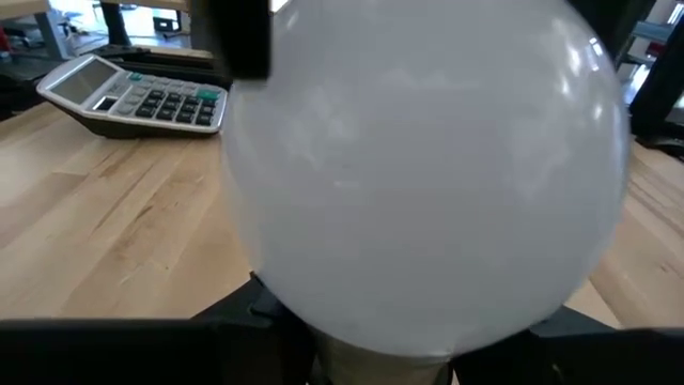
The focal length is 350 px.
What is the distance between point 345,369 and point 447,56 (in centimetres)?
6.6

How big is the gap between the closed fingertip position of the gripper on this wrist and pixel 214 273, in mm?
88

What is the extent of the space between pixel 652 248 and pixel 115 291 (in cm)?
29.4

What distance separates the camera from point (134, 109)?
0.807 feet

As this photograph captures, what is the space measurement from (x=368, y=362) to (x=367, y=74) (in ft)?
0.185

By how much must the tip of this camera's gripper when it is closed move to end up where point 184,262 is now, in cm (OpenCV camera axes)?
(-8.5, 1.2, 5.2)

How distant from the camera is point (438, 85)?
49mm

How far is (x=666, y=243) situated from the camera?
21.6 centimetres

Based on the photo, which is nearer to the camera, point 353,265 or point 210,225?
point 353,265

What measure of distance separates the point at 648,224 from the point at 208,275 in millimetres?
277

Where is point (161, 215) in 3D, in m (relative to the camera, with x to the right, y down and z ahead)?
(-0.097, 0.010, 0.183)

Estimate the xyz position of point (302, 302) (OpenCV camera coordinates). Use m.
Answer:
(-0.007, 0.019, 0.061)

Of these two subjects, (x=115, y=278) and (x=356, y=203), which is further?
(x=115, y=278)

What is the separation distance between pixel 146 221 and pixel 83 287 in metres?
0.041

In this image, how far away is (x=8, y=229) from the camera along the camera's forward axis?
6.39 inches

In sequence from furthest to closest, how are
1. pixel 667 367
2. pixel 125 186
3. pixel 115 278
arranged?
pixel 125 186 > pixel 115 278 > pixel 667 367

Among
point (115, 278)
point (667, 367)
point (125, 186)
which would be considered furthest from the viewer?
point (125, 186)

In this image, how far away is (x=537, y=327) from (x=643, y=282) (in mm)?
186

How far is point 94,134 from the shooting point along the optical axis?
0.784 ft

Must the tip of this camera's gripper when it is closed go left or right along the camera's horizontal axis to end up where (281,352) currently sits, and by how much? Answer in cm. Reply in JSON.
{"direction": "left", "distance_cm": 2.1}

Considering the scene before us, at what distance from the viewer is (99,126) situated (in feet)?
0.769

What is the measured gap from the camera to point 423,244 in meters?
0.052

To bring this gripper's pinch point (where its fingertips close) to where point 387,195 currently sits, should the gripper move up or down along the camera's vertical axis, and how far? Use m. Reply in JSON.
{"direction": "up", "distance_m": 0.019}

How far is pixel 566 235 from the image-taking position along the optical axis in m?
0.052

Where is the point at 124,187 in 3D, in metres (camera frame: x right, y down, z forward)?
(-0.126, -0.005, 0.196)

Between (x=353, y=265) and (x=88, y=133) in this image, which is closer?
(x=353, y=265)

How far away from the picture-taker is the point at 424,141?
4.9cm
